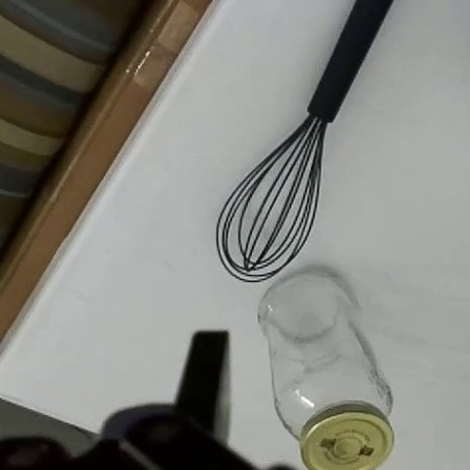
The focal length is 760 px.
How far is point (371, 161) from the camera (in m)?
0.614
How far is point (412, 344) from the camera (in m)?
0.726
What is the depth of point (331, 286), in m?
0.646
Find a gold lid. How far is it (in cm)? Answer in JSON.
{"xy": [349, 431], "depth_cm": 52.2}
